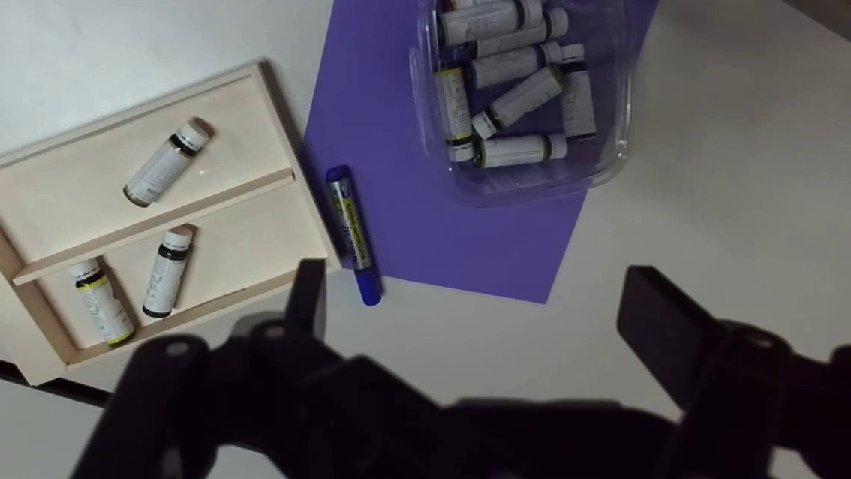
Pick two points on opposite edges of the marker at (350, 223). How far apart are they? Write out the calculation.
True size ≈ 13.2 cm
Edge pixels: (335, 166), (373, 305)
Apparent size = sqrt((373 - 335)^2 + (305 - 166)^2) = 144 px
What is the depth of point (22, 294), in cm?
44.8
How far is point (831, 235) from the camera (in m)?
0.548
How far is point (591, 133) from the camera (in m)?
0.443
